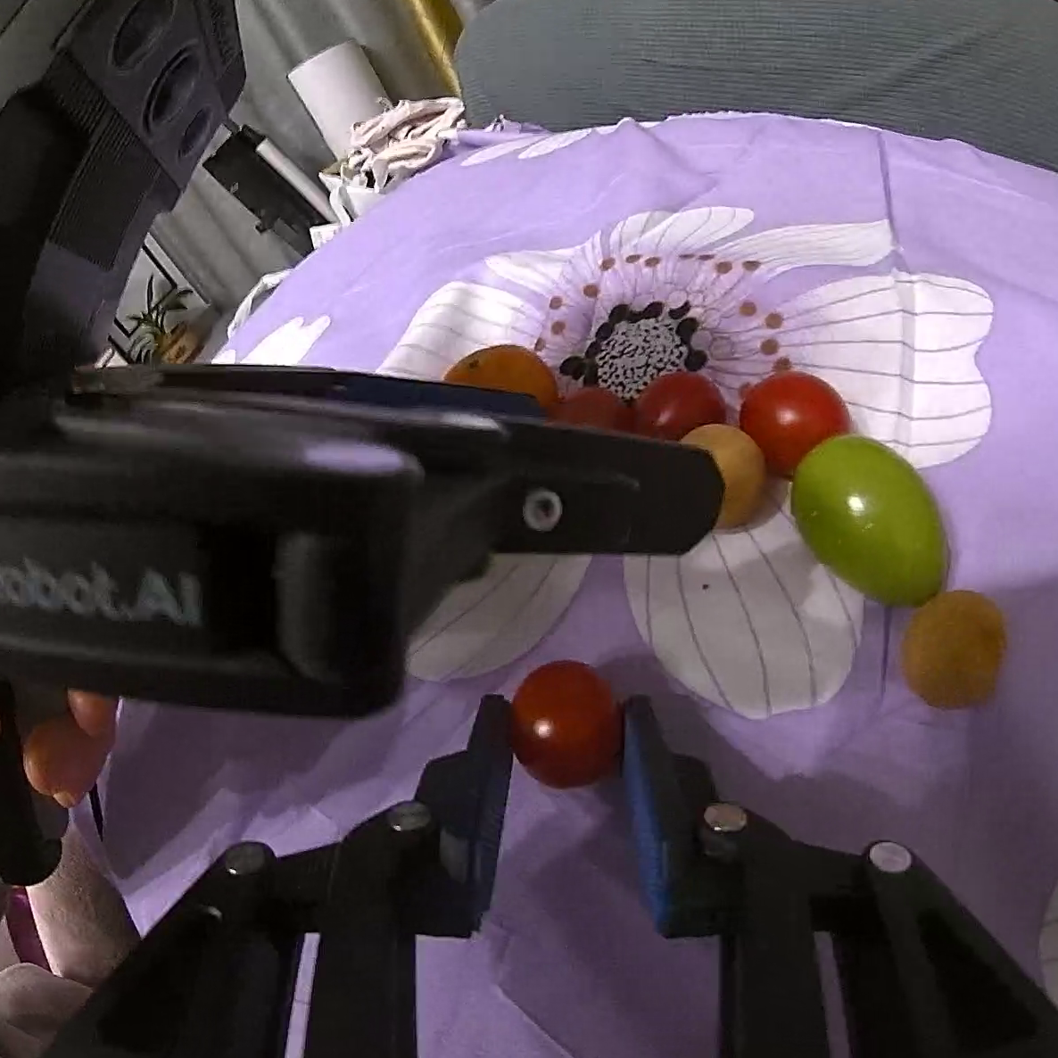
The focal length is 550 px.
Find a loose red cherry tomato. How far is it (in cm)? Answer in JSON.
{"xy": [566, 723], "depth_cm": 10.8}
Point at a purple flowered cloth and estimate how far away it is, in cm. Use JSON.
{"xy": [971, 217], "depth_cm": 18.3}
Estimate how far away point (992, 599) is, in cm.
10.4
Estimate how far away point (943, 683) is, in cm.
9.3
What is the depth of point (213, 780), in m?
0.132
